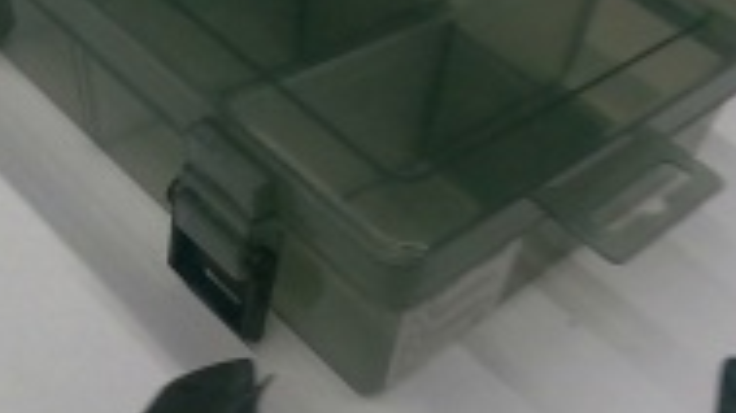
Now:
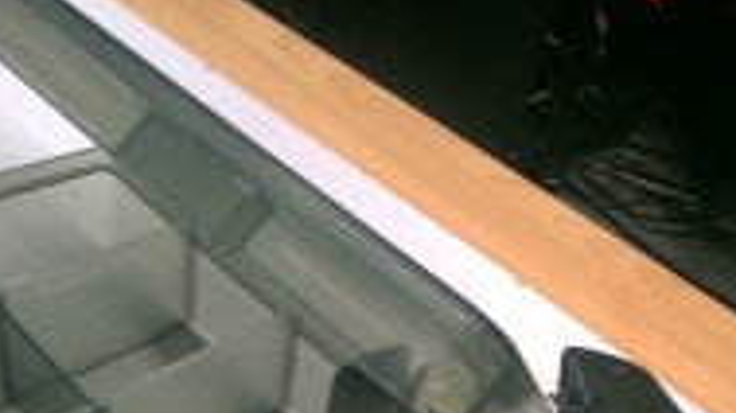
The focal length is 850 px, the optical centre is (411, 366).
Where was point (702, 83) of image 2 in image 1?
out of view
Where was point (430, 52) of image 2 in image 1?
out of view
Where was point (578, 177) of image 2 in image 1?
out of view
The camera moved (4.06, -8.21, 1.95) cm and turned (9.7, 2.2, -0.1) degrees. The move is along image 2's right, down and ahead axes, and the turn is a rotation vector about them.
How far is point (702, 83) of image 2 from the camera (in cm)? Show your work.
In image 1: out of view, so can't triangulate
Estimated depth ≈ 168.2 cm
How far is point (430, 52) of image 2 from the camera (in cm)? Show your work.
In image 1: out of view, so can't triangulate
Estimated depth ≈ 150.0 cm
